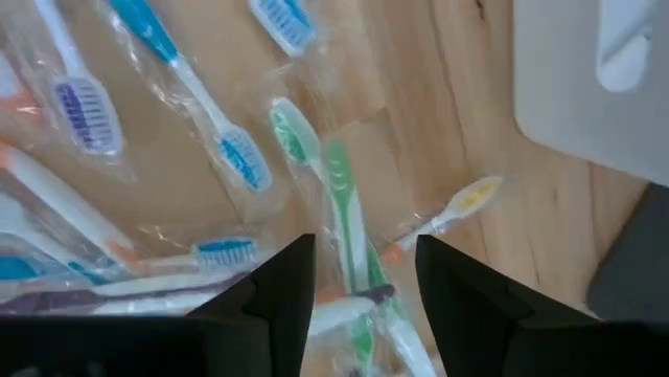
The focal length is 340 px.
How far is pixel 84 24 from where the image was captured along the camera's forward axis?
128 millimetres

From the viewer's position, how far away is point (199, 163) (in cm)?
15.0

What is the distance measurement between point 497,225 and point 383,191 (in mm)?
77

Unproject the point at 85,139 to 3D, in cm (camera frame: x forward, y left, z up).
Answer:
(13.4, 9.9, 2.0)

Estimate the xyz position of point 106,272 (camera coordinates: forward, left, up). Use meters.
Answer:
(0.142, 0.096, -0.035)

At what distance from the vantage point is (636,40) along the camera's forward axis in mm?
179

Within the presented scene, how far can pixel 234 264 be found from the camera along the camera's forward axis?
0.157 metres

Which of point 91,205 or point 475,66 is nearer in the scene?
point 91,205

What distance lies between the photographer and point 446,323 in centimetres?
8.3

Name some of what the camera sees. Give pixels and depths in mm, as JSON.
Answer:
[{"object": "green toothbrush", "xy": [340, 199], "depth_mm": 172}]

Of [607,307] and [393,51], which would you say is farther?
[607,307]

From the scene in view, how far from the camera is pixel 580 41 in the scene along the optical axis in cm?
13.2

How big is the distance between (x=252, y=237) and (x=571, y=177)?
7.45 inches

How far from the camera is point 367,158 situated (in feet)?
0.563

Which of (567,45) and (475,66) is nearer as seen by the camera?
(567,45)

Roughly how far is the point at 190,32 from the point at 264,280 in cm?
11.7

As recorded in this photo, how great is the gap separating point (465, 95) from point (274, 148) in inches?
3.98

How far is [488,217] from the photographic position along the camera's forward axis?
0.196 metres
